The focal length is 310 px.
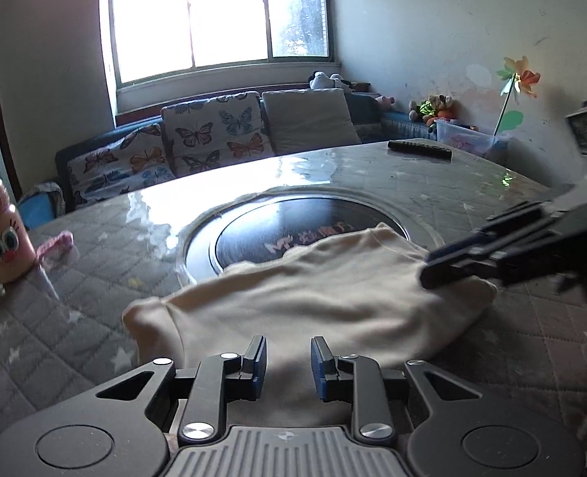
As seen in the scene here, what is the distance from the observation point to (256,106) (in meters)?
1.769

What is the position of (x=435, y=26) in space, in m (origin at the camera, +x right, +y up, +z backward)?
(0.981, 1.513, -1.579)

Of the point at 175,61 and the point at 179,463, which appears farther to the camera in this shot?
the point at 175,61

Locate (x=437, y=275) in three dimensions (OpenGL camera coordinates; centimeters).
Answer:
(10.1, -2.4, -19.5)

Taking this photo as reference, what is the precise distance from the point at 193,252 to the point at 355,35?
2.833 meters

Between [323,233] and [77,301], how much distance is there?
29.8 centimetres

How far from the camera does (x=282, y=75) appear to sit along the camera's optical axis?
2522mm

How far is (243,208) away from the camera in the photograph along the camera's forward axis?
43.7cm

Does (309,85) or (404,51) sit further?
(309,85)

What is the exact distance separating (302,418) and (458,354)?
129 mm

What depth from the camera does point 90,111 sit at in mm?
1498

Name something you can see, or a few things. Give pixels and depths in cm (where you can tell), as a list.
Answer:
- garment (318, 305): 21.9 cm
- dark glass disc (286, 223)
- grey quilted cover (80, 350): 20.9 cm
- round table (450, 178): 53.3 cm
- black remote control (418, 148): 68.6 cm

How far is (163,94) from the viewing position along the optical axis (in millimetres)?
2151

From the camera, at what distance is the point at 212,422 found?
6.0 centimetres

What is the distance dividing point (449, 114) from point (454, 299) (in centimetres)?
199.6

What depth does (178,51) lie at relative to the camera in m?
2.162

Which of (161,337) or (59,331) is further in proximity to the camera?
(59,331)

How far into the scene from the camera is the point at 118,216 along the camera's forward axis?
45.4 cm
